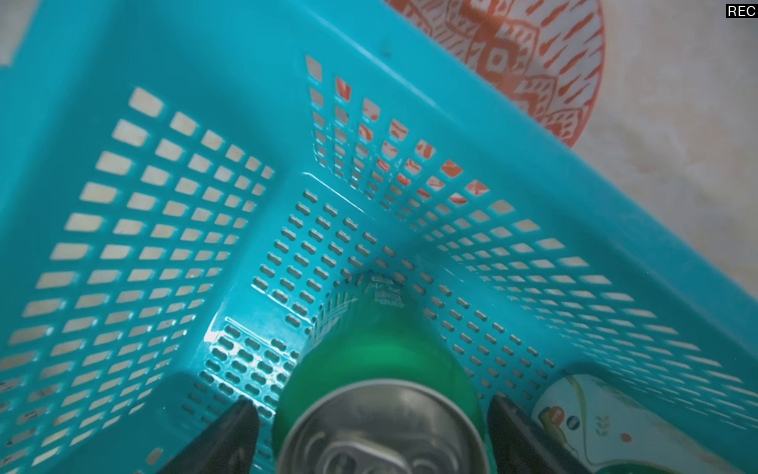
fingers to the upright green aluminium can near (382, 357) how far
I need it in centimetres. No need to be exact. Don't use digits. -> Three centimetres
